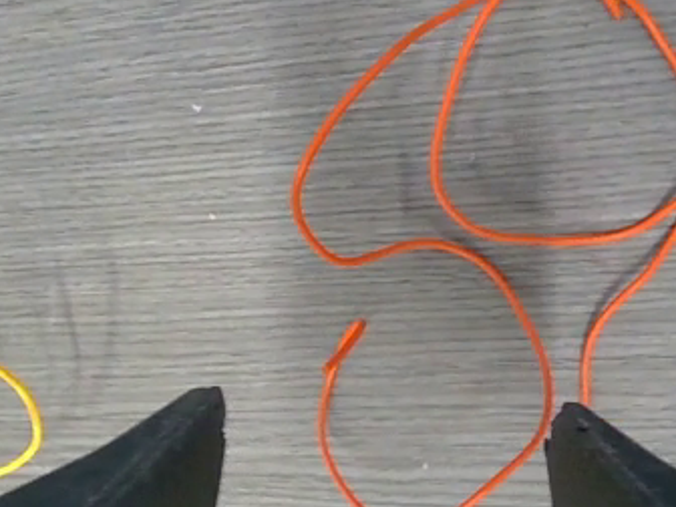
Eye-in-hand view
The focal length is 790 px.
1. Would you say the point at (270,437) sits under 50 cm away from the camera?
yes
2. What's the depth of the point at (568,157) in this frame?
about 18 cm
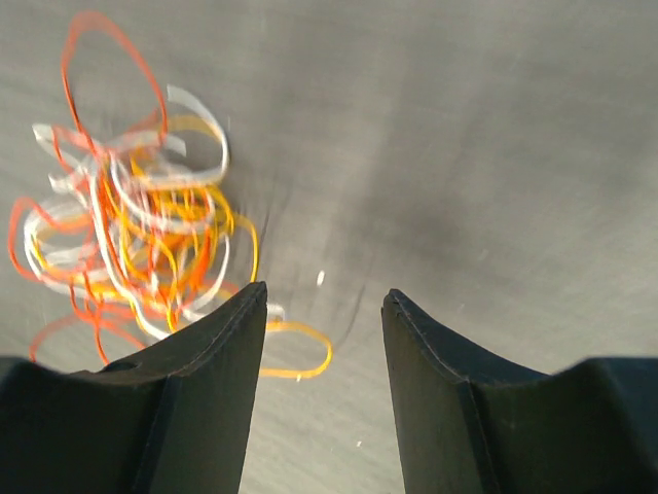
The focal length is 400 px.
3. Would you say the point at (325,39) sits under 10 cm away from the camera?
no
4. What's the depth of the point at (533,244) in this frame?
about 17 cm
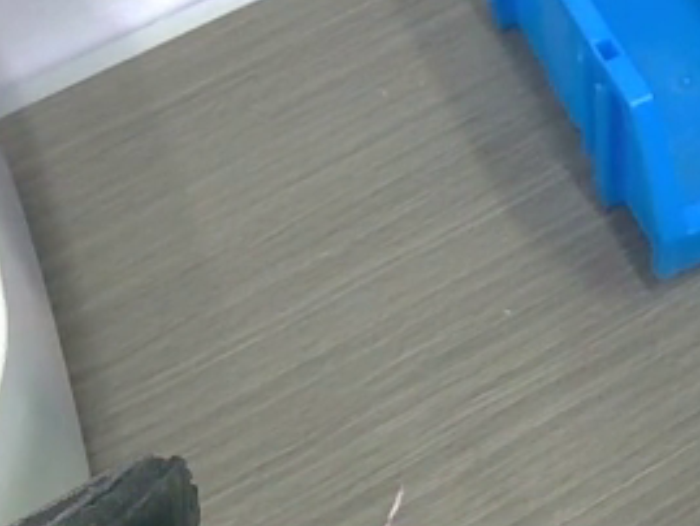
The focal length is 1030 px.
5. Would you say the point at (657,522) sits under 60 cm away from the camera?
yes
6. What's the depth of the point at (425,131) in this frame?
about 56 cm
